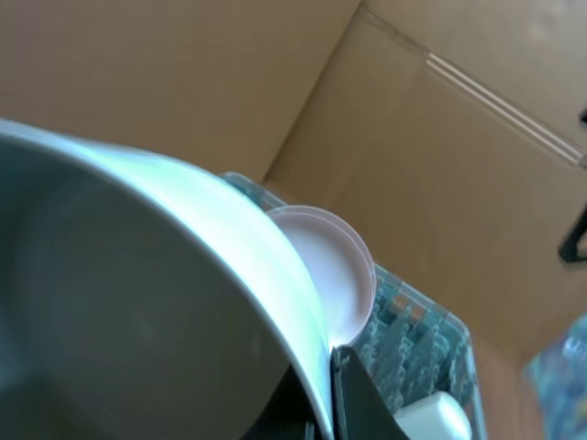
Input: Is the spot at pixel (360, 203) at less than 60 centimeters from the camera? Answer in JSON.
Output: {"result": false}
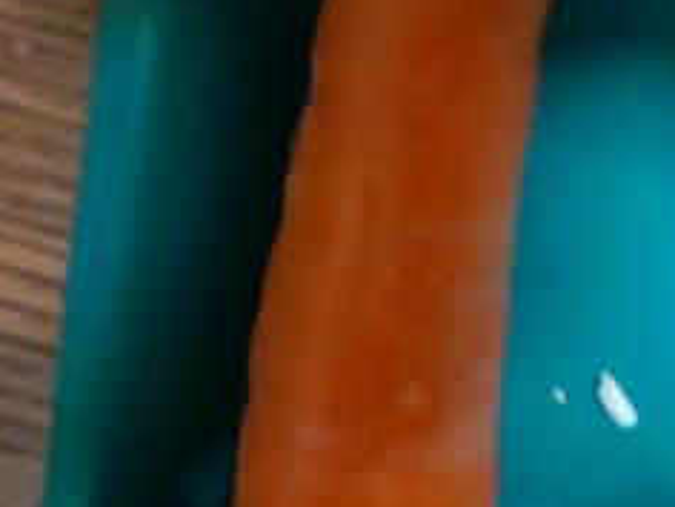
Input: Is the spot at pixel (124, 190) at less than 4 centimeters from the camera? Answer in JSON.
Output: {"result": false}
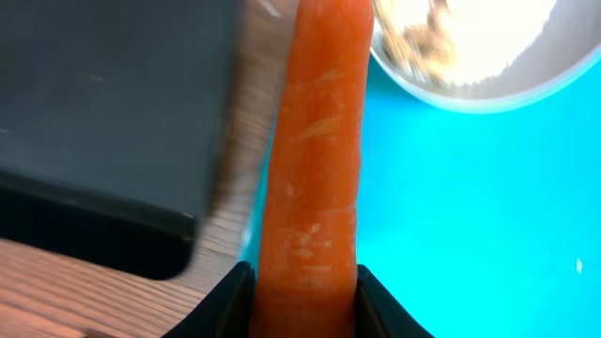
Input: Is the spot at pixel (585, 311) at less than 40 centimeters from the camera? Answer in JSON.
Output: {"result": true}
